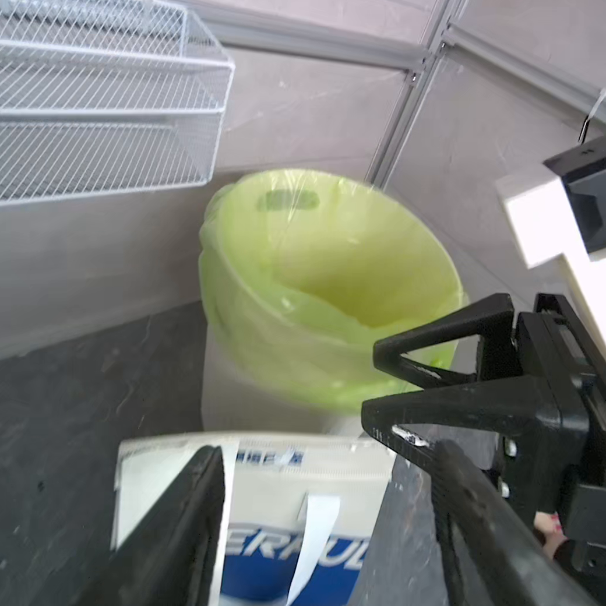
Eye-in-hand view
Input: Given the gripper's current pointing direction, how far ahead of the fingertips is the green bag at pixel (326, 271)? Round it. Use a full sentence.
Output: Measured along the approach axis, the fingertips are short of the green bag at pixel (326, 271) by 0.41 m.
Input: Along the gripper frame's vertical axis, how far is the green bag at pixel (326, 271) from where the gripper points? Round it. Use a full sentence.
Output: The up/down move of the end effector in its own frame that lines it up with the green bag at pixel (326, 271) is 0.18 m down.
